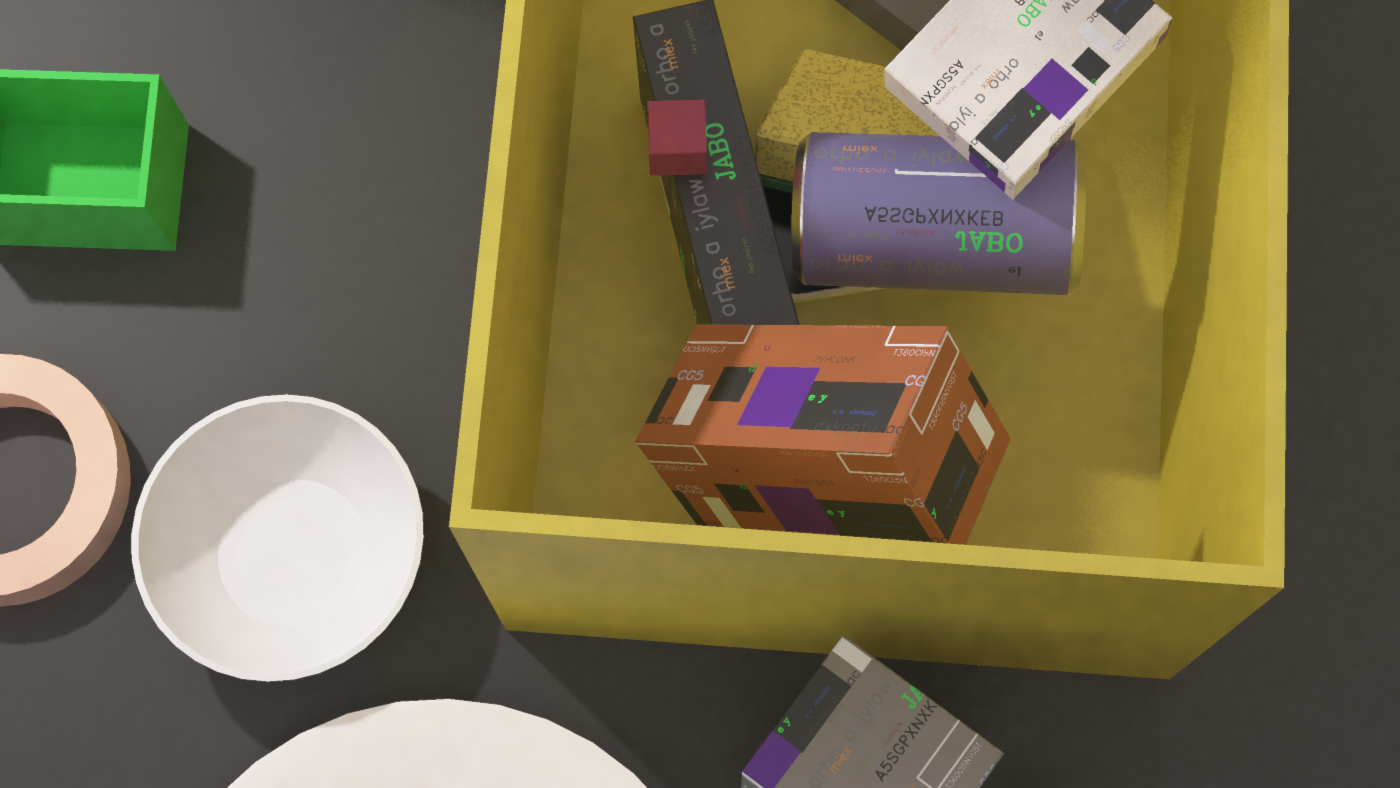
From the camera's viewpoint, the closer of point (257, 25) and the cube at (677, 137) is the cube at (677, 137).
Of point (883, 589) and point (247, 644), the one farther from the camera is point (247, 644).
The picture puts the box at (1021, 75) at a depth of 928 mm.
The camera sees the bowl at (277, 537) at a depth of 1047 mm.
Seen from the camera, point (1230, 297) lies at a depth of 914 mm.
